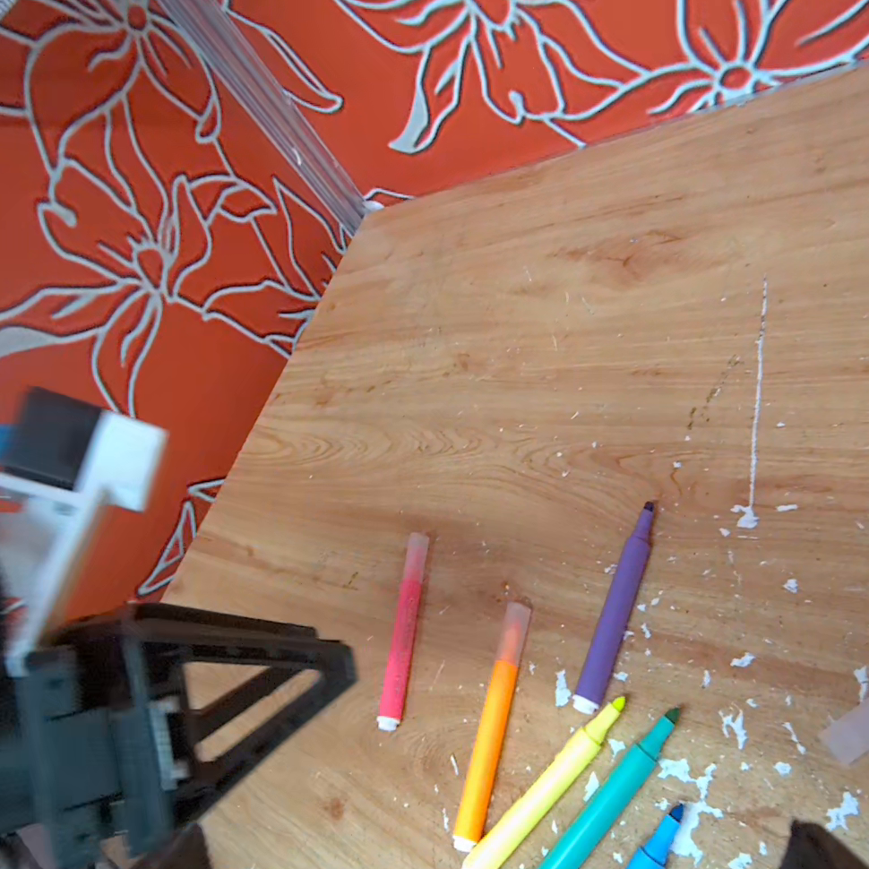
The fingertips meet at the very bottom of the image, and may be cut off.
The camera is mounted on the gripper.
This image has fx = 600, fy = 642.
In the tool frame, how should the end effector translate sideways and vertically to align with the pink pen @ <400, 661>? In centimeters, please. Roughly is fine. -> Aligning the claw with the pink pen @ <400, 661> in the end effector's frame takes 7 centimeters to the left and 18 centimeters down.
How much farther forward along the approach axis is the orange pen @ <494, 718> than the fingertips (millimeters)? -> Close to 209 millimeters.
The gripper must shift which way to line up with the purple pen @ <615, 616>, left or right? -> Right, judging by the image.
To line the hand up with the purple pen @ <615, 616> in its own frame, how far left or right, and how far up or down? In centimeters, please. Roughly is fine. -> The gripper should go 6 centimeters to the right and 11 centimeters down.
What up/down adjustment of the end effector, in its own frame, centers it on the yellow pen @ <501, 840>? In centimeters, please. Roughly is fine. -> Move the gripper 20 centimeters down.
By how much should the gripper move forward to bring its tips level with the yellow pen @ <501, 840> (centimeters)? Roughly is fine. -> Approx. 15 centimeters.
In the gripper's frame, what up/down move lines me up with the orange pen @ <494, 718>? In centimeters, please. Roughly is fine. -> You'd move 17 centimeters down.
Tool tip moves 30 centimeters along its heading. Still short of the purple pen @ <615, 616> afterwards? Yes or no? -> No
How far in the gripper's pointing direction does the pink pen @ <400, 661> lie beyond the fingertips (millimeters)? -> 267 millimeters or so.
